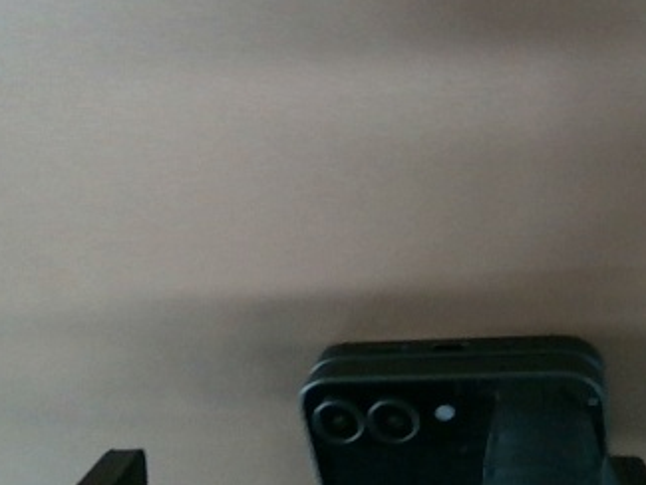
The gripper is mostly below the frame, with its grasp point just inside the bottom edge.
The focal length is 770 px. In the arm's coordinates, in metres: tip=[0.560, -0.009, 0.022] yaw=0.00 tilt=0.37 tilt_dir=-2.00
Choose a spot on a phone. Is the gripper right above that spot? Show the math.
Phone: at (456, 448)
Where the gripper would land: (390, 422)
Error right in the image ~ 0.016 m
Error up in the image ~ -0.005 m
Image right, in the arm's axes = (cos(yaw), sin(yaw)) = (cos(0.00), sin(0.00)) = (1.000, 0.000)
Image up, in the arm's axes = (-sin(yaw), cos(yaw)) = (0.000, 1.000)
Move = error right * image right + error up * image up = 0.016 * (1.000, 0.000) + (-0.005) * (0.000, 1.000) = (0.016, -0.005) m
Goal = tip + move = (0.560, -0.009) + (0.016, -0.005) = (0.576, -0.014) m
Length of the move = sqrt(0.016**2 + (-0.005)**2) = 0.017 m
Lined up (within 0.02 m)? 0.017 < 0.02, so yes
